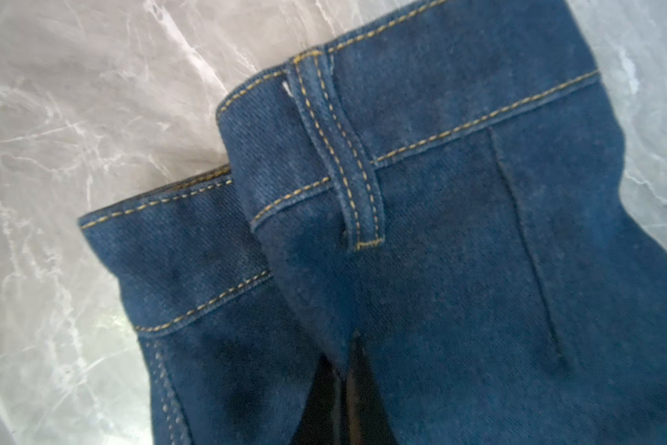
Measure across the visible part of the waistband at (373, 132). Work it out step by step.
Actual size ≈ 12.6 cm
Opposite edges: (239, 196), (580, 34)
Size in the image = √((580 − 239)² + (196 − 34)²) = 378 px
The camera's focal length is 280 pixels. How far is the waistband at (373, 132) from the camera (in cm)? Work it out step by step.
Distance from the camera = focal length × actual size ÷ size in the image = 280 × 12.6 ÷ 378 = 9.3 cm
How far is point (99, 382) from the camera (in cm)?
10.7
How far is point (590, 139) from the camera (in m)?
0.097
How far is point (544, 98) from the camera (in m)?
0.094
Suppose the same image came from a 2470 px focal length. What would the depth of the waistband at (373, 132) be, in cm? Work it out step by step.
Distance from the camera = focal length × actual size ÷ size in the image = 2470 × 12.6 ÷ 378 = 82.3 cm
